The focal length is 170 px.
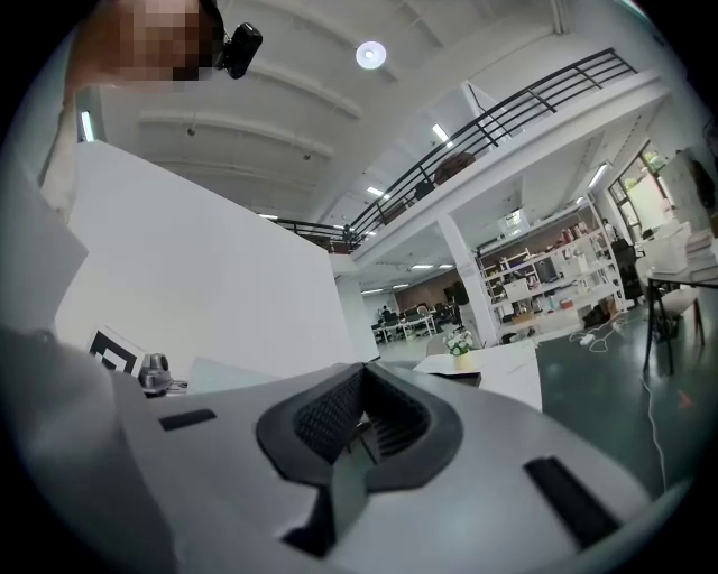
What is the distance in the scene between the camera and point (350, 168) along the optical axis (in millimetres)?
4339

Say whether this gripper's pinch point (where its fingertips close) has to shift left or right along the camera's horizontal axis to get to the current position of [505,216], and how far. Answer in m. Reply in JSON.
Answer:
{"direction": "right", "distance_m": 2.062}

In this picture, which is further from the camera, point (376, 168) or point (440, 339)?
point (376, 168)

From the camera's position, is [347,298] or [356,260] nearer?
[356,260]

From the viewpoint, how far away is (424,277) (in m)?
7.18

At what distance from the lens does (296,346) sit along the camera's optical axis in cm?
132.1

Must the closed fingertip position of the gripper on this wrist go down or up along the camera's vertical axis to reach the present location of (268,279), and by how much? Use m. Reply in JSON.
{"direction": "up", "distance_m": 0.080}

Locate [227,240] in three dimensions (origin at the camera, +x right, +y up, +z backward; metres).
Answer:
(-1.181, 0.366, -1.209)

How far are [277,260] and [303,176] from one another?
5.20m

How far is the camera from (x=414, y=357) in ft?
12.79

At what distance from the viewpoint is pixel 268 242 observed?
149.4 centimetres

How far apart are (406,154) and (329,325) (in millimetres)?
6235

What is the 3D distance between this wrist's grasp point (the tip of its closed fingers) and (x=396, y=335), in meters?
7.18

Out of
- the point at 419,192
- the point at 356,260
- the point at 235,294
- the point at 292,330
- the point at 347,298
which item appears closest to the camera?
the point at 235,294

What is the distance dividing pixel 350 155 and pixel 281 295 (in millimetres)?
4778

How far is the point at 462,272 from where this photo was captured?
7.965 ft

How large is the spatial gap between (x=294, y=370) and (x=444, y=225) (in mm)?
2881

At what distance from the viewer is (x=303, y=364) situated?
4.253ft

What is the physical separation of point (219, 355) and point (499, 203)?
16.077 feet

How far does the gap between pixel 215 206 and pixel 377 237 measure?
2.92 m

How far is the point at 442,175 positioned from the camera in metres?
2.81

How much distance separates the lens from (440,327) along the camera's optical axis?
20.128ft

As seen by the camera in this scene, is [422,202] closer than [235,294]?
No

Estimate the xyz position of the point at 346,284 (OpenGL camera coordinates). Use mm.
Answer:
(-586, -48, -5568)

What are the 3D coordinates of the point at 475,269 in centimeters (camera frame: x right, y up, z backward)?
(169.2, 20.0, -230.3)

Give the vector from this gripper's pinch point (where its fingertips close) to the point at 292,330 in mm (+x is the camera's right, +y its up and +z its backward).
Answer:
(-602, -352, -1243)

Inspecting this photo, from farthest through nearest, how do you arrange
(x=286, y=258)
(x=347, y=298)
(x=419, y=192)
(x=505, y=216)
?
(x=347, y=298) → (x=419, y=192) → (x=505, y=216) → (x=286, y=258)
